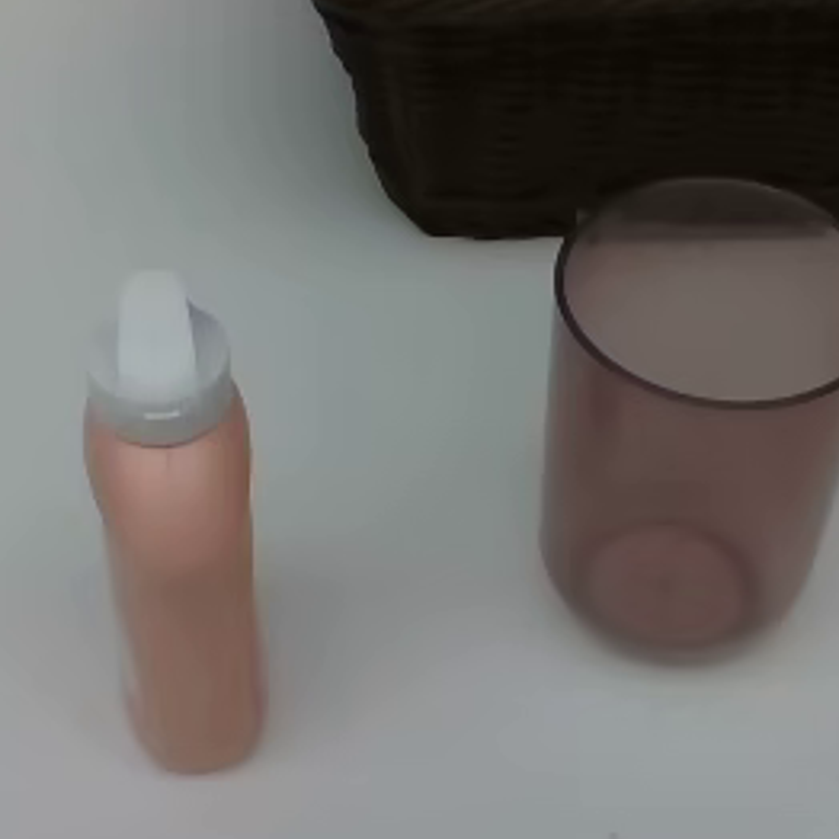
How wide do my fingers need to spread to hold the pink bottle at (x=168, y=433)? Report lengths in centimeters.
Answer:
around 2.9 centimeters
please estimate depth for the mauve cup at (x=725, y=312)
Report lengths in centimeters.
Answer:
around 43.8 centimeters
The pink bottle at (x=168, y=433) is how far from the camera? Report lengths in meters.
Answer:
around 0.372 meters
